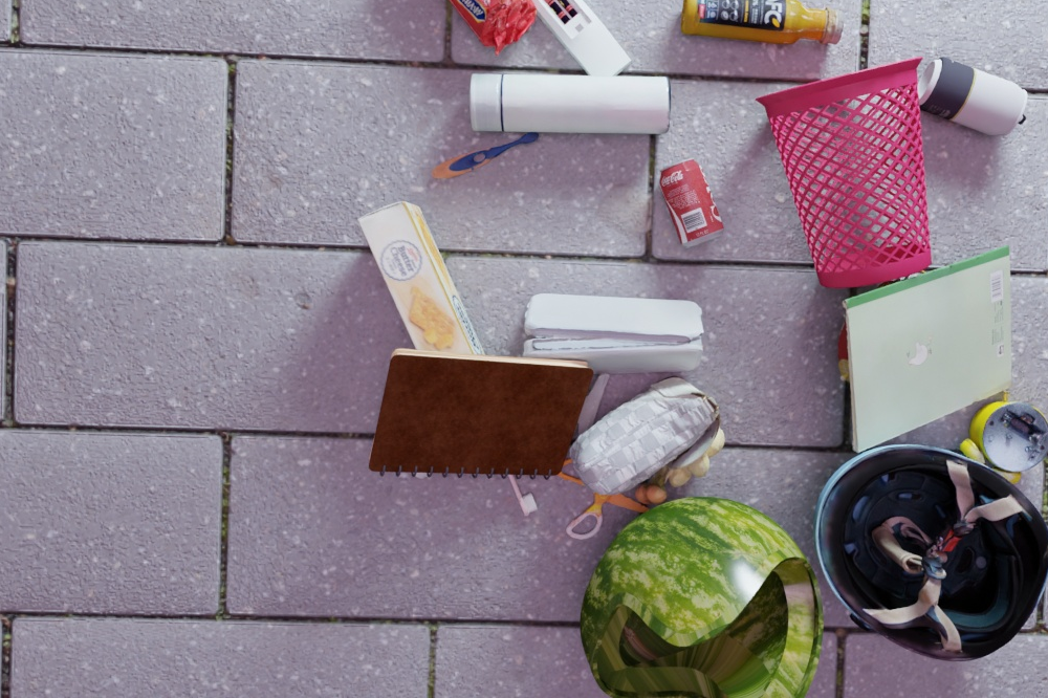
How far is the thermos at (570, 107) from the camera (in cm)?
111.5
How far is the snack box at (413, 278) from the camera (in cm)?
109.4
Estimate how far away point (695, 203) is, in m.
1.104
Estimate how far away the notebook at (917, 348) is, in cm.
109.7
